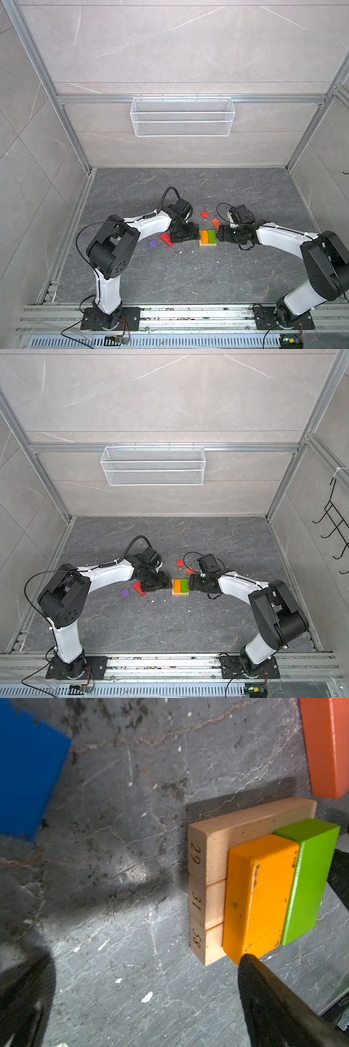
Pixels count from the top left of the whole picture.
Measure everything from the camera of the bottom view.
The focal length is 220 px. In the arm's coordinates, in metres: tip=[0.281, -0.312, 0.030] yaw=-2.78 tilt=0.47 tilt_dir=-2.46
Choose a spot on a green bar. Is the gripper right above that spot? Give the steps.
Green bar: at (308, 880)
Going straight down, the gripper lands at: (129, 941)
Gap right in the image ≈ 0.084 m
Gap up in the image ≈ 0.027 m
Image right, in the arm's axes = (cos(yaw), sin(yaw)) = (cos(-2.78), sin(-2.78)) = (-0.935, -0.354)
Image up, in the arm's axes = (-sin(yaw), cos(yaw)) = (0.354, -0.935)
Move = gap right × image right + gap up × image up = 0.084 × (-0.935, -0.354) + 0.027 × (0.354, -0.935) = (-0.069, -0.055) m
New position = tip + move = (0.281, -0.312) + (-0.069, -0.055) = (0.212, -0.367) m
Distance to move = √((-0.069)² + (-0.055)²) = 0.088 m
Lined up (within 0.02 m)? 0.088 ≥ 0.02, so no
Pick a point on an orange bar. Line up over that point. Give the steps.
Orange bar: at (257, 894)
Going straight down, the gripper lands at: (129, 941)
Gap right in the image ≈ 0.049 m
Gap up in the image ≈ 0.028 m
Image right, in the arm's axes = (cos(yaw), sin(yaw)) = (cos(-2.78), sin(-2.78)) = (-0.935, -0.354)
Image up, in the arm's axes = (-sin(yaw), cos(yaw)) = (0.354, -0.935)
Move = gap right × image right + gap up × image up = 0.049 × (-0.935, -0.354) + 0.028 × (0.354, -0.935) = (-0.036, -0.044) m
New position = tip + move = (0.281, -0.312) + (-0.036, -0.044) = (0.245, -0.356) m
Distance to move = √((-0.036)² + (-0.044)²) = 0.057 m
Lined up before moving (within 0.02 m)? 0.057 ≥ 0.02, so no
